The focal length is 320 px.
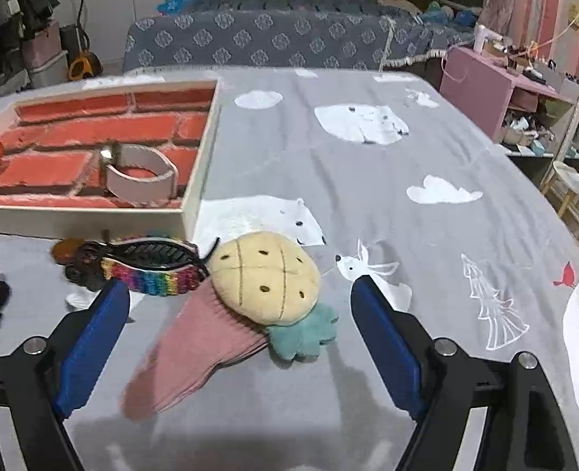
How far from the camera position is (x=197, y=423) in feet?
0.441

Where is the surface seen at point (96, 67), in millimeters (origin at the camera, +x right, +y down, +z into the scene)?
(-1814, -1589, 2398)

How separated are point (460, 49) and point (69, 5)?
356.0 cm

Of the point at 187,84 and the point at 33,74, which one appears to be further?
the point at 33,74

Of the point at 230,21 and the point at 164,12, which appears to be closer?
the point at 230,21

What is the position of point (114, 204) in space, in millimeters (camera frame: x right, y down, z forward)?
(-141, -23, 237)

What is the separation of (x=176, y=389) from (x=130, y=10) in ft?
11.750

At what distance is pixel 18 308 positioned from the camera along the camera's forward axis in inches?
6.22

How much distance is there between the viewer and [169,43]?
46.52 inches

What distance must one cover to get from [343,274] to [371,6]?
297.7 cm

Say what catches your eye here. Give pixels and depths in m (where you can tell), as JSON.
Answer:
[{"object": "pink comb", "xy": [195, 356], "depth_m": 0.147}, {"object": "grey polar-bear cloth", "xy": [422, 229], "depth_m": 0.237}, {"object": "pineapple plush clip", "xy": [269, 277], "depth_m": 0.155}, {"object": "rainbow woven band", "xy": [153, 279]}, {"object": "white bracelet", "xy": [138, 177]}]

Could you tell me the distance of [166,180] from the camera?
0.226m

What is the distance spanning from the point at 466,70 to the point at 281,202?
5.368 feet

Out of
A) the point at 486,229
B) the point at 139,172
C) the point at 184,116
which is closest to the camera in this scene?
the point at 486,229

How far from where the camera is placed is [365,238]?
0.228 m

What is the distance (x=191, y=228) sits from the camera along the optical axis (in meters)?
0.215

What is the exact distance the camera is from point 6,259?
0.599ft

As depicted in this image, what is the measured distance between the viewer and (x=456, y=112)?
0.390 m
